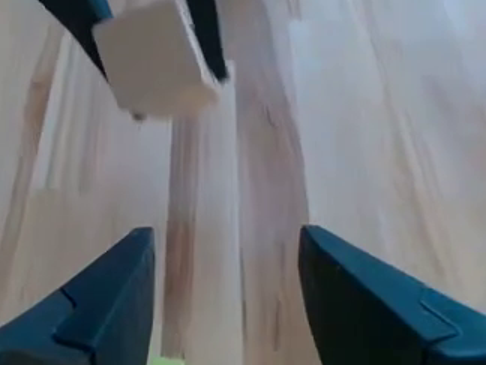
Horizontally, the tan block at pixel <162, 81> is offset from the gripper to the left.
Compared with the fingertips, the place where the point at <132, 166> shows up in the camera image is higher.
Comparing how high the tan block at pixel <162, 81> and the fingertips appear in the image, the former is higher.
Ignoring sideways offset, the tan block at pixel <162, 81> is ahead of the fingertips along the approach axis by 64 millimeters.
